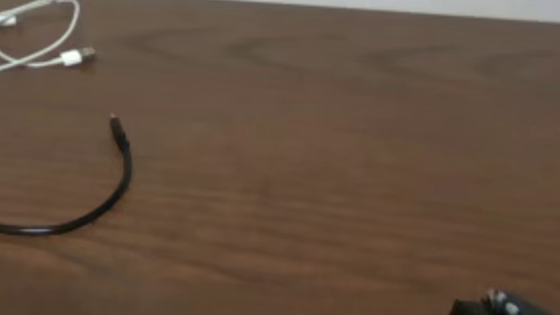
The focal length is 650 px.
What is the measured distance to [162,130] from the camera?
418mm

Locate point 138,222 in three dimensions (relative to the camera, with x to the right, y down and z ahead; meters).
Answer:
(-0.077, 0.035, 0.348)

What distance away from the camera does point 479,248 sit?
1.248ft

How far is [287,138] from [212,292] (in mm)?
145

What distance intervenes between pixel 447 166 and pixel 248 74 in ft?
0.509

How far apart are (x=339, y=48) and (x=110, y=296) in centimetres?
32.2

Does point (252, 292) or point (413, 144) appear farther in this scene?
point (413, 144)

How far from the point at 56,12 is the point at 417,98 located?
0.304 m

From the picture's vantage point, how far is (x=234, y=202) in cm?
37.4

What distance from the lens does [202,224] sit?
0.356m

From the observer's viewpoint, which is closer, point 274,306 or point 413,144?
point 274,306

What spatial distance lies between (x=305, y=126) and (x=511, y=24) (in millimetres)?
296

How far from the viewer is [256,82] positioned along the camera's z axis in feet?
1.598

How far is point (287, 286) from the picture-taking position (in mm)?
332

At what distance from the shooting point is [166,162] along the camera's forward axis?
39.3 cm

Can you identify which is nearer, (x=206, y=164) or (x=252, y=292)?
(x=252, y=292)

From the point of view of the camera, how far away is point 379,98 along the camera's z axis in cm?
49.6

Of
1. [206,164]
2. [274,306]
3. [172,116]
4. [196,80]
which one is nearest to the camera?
[274,306]

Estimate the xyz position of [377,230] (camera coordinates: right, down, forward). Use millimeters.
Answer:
(51, 39, 377)

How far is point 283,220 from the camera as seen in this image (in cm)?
37.1

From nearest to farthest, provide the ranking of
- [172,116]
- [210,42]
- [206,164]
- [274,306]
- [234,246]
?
[274,306] < [234,246] < [206,164] < [172,116] < [210,42]

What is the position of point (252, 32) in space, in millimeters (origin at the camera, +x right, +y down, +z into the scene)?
(-25, -107, 556)
